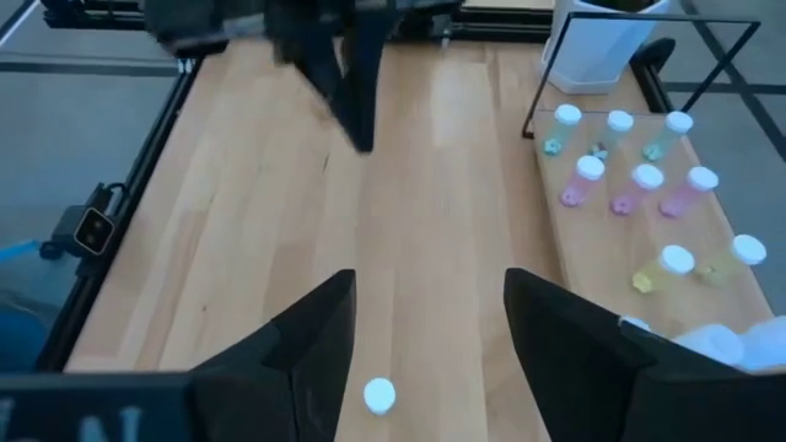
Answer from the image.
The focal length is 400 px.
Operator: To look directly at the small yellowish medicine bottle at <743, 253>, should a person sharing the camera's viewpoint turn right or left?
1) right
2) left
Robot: 1
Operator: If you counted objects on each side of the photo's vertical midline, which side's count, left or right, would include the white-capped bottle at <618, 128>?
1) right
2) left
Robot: 1
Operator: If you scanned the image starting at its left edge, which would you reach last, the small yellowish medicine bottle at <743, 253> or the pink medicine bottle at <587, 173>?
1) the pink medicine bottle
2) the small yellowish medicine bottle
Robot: 2
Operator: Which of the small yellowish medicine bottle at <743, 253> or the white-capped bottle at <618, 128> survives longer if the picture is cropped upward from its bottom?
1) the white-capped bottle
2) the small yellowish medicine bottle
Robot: 1
